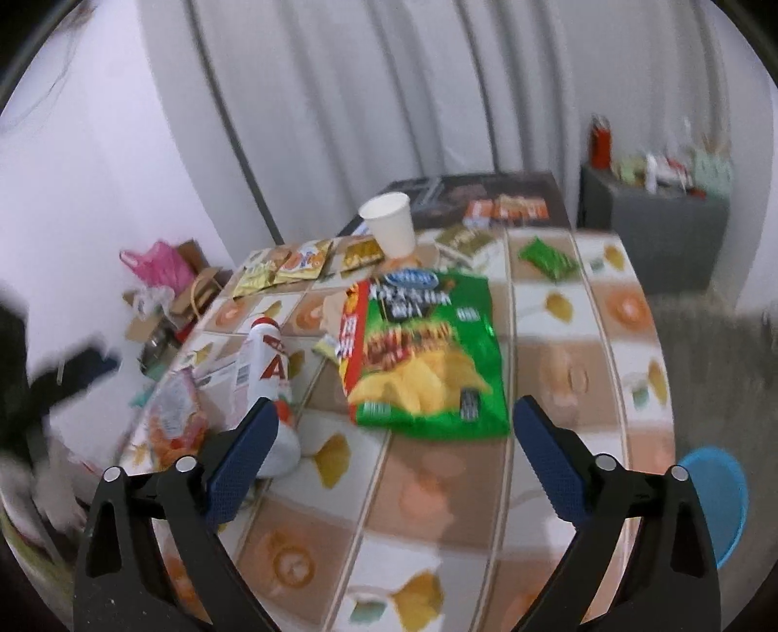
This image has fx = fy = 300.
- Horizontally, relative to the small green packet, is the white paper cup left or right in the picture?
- left
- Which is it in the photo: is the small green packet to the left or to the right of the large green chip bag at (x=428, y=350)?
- right
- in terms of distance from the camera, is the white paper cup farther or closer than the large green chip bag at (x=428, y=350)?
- farther
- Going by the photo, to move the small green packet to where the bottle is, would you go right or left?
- left
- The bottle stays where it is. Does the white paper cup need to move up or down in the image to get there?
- down
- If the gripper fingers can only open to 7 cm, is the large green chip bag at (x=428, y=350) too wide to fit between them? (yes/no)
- yes
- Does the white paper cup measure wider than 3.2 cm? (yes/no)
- yes
